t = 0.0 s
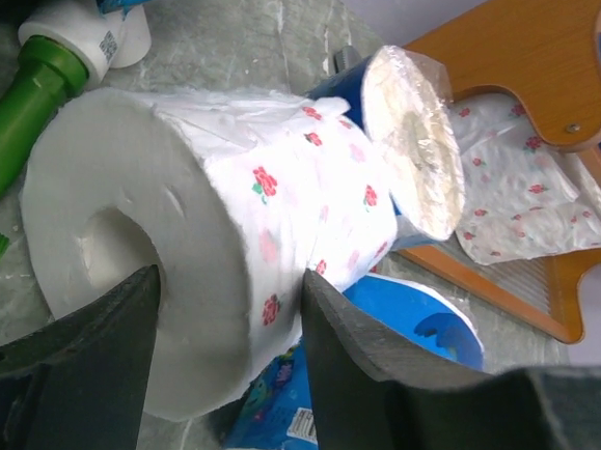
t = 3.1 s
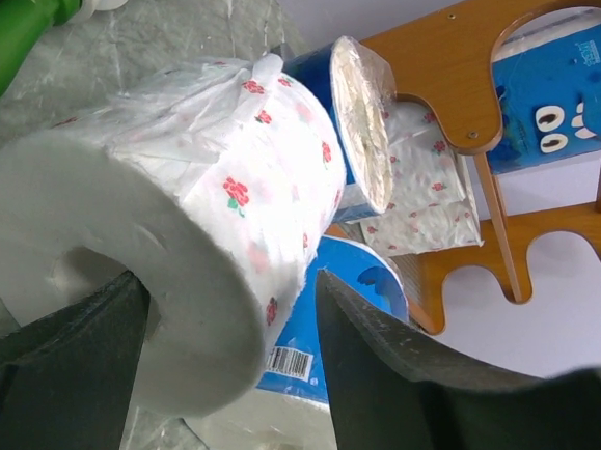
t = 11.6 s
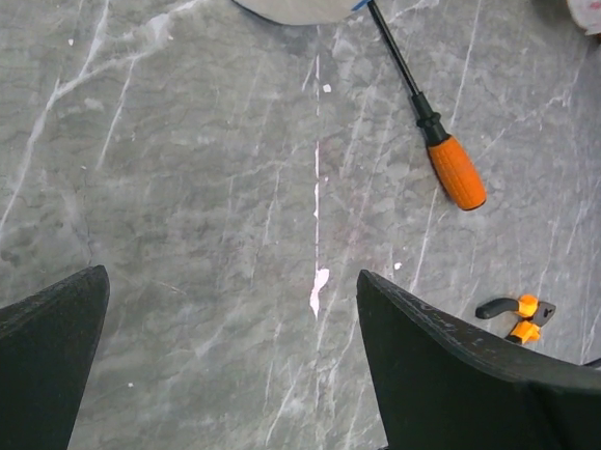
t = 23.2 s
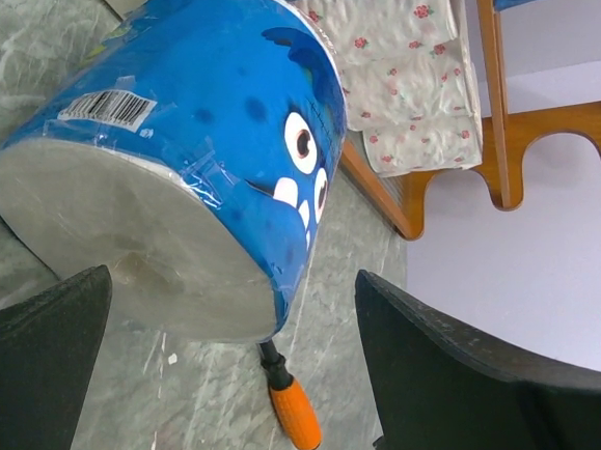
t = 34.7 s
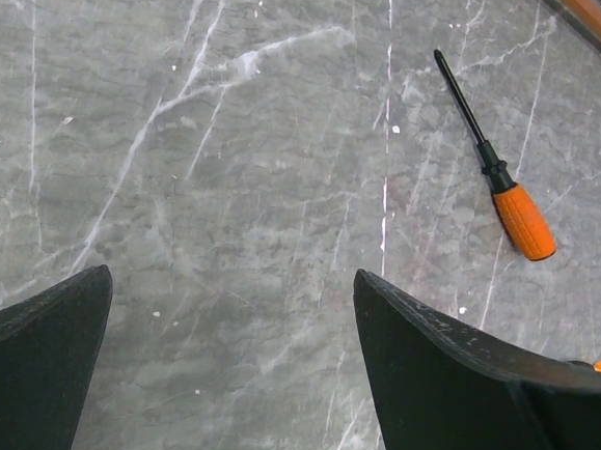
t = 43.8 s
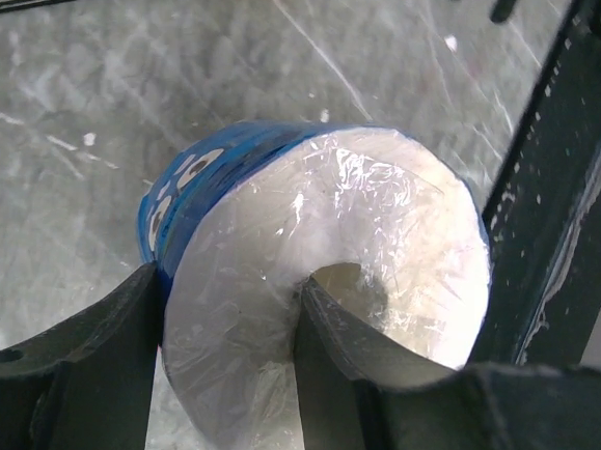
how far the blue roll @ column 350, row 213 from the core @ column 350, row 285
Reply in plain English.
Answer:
The distance separating the blue roll @ column 350, row 213 and the core @ column 350, row 285 is roughly 2.2 cm.
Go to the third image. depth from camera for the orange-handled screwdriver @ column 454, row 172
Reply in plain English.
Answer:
The depth of the orange-handled screwdriver @ column 454, row 172 is 37.1 cm.
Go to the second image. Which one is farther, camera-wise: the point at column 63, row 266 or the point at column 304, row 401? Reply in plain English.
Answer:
Comparing the point at column 63, row 266 with the point at column 304, row 401, the object at greater depth is the point at column 304, row 401.
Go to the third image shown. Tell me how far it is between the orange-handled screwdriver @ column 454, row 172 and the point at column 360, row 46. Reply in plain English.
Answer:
distance from the orange-handled screwdriver @ column 454, row 172 to the point at column 360, row 46 is roughly 12.5 cm
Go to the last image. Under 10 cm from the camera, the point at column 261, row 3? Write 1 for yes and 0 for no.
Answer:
0
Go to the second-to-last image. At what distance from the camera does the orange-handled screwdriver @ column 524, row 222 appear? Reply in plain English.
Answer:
In camera coordinates, the orange-handled screwdriver @ column 524, row 222 has a depth of 37.3 cm.
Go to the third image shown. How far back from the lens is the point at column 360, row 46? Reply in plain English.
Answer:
The z-distance from the camera to the point at column 360, row 46 is 32.8 cm.
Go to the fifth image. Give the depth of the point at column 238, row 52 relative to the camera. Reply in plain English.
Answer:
The estimated depth of the point at column 238, row 52 from the camera is 25.2 cm.
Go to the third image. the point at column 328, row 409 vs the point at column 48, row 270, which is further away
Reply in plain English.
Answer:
Looking at the point at column 328, row 409 and the point at column 48, row 270, the one further back is the point at column 328, row 409.
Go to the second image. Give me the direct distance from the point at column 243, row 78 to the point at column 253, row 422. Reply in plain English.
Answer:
The point at column 253, row 422 lies at a distance from the point at column 243, row 78 of about 15.3 cm.
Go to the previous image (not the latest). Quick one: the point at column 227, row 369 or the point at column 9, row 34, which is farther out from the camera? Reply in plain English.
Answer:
Between the point at column 9, row 34 and the point at column 227, row 369, the greater distance from the camera belongs to the point at column 227, row 369.
